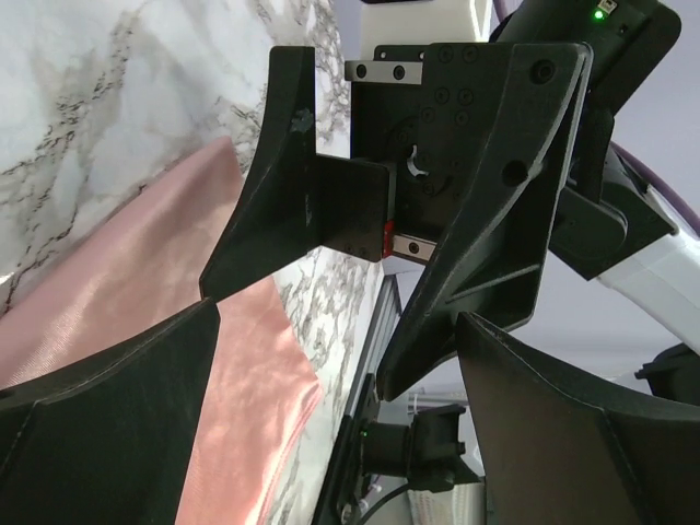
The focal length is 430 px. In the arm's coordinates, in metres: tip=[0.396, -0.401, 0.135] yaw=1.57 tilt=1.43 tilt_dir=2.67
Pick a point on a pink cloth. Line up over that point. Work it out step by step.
Pink cloth: at (132, 276)
Going straight down, the gripper lands at: (334, 321)
Offset right in the picture ≈ 0.023 m, ignoring height (the point only appears left of the landing spot because of the viewpoint)
Offset up in the picture ≈ 0.027 m
Picture right, in the arm's axes = (cos(yaw), sin(yaw)) = (cos(1.57), sin(1.57)) = (0.001, 1.000)
Picture up, in the arm's axes = (-sin(yaw), cos(yaw)) = (-1.000, 0.001)
Move = offset right * picture right + offset up * picture up = 0.023 * (0.001, 1.000) + 0.027 * (-1.000, 0.001) = (-0.027, 0.023) m
New position = tip + move = (0.396, -0.401) + (-0.027, 0.023) = (0.369, -0.378) m
Distance to move = sqrt((-0.027)^2 + 0.023^2) = 0.035 m
Lined up before the move (within 0.02 m)? 0.035 >= 0.02, so no
